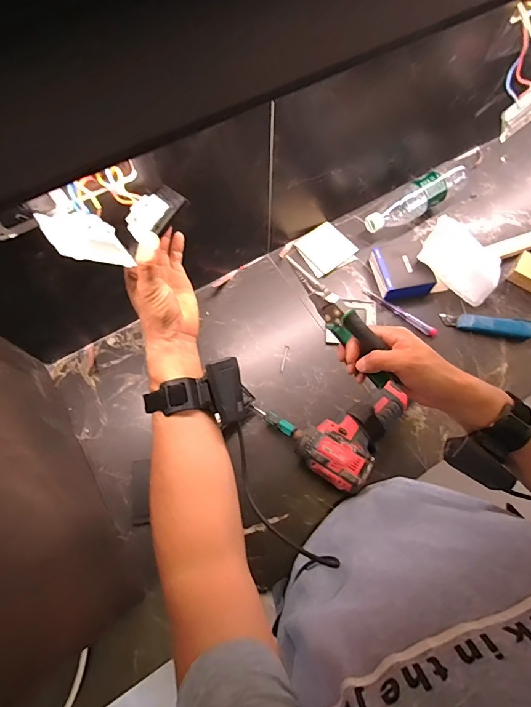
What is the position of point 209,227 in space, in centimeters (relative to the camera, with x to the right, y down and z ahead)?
(-8.2, -18.7, 55.3)

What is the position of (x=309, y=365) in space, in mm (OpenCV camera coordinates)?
(73, 19, 636)

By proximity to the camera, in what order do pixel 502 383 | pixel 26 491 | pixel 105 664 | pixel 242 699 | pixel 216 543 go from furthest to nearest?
pixel 502 383 > pixel 105 664 > pixel 26 491 > pixel 216 543 > pixel 242 699

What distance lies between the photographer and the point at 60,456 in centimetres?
50.2

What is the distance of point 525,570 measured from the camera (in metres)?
0.26

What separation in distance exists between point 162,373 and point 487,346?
1.796ft

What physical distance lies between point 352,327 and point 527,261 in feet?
1.51

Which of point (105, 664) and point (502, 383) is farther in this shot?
point (502, 383)

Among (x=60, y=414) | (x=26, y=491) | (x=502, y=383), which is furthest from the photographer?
(x=502, y=383)

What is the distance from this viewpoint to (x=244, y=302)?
673mm

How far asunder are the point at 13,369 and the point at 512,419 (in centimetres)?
59.2

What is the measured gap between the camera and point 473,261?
0.67 meters

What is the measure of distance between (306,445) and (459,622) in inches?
11.91

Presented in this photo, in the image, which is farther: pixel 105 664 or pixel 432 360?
pixel 105 664

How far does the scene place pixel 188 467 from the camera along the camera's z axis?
0.38 metres

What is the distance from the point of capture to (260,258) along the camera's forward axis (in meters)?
0.70

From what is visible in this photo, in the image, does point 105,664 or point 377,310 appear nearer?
point 105,664

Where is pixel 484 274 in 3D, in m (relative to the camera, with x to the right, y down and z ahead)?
(0.384, -0.139, 0.663)

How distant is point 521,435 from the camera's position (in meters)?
0.40

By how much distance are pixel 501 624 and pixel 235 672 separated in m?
0.17

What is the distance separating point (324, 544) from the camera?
48.1 cm

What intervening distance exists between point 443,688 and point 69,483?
1.456 ft

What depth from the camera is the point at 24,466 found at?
1.347 ft
